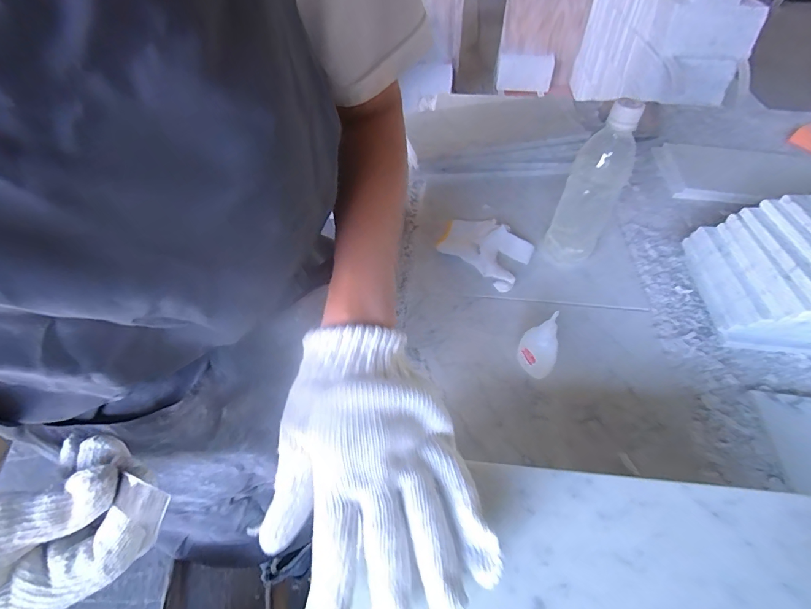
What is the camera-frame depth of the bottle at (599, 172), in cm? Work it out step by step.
Edges: (635, 100), (554, 263)
True span across the line of sight ~ 22.7 cm
Span in the image = sqrt((635 - 554)**2 + (263 - 100)**2) = 182 px
Focal length ~ 390 px
Distance from the camera = focal length * true span / span in the image = 390 * 22.7 / 182 = 48.6 cm
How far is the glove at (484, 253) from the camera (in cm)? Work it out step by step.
Edges: (442, 233), (515, 282)
True span across the line of sight ~ 12.2 cm
Span in the image = sqrt((515 - 442)**2 + (282 - 233)**2) = 88 px
Distance from the camera = focal length * true span / span in the image = 390 * 12.2 / 88 = 54.1 cm
